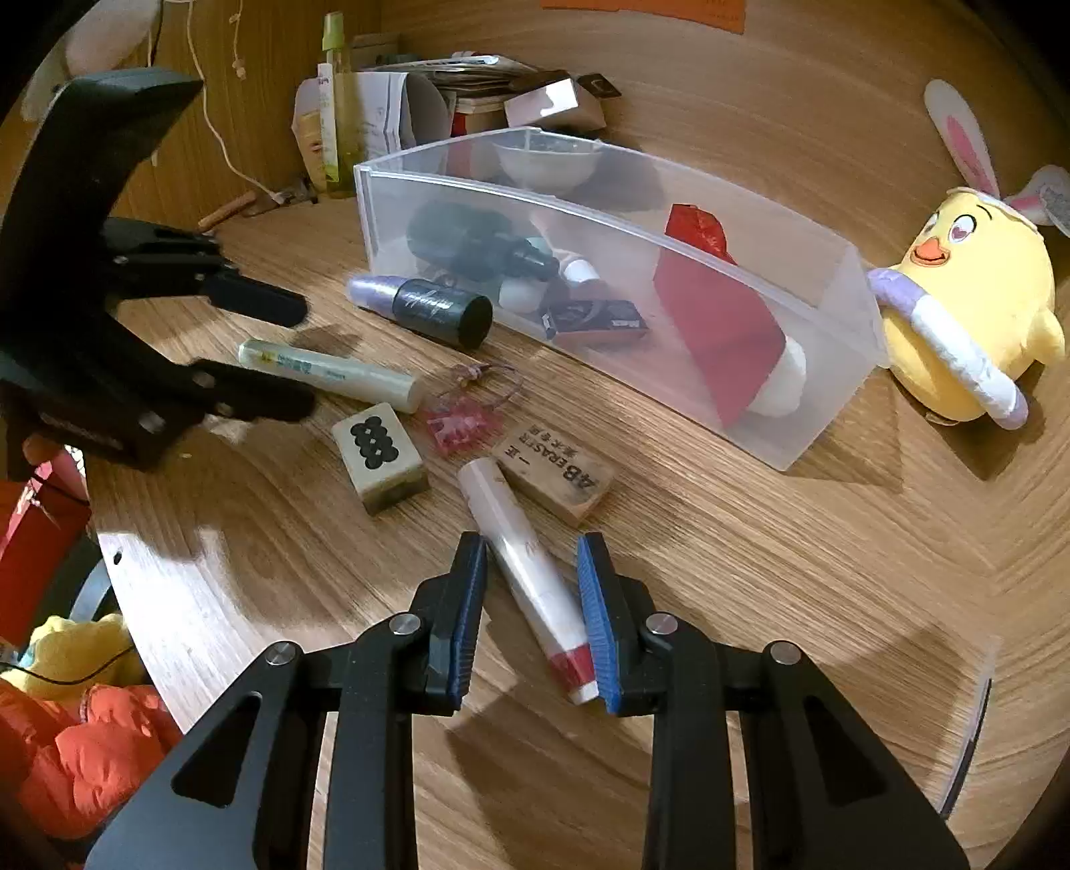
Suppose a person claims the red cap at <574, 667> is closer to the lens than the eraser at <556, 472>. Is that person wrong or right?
right
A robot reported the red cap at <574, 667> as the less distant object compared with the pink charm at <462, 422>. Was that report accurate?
yes
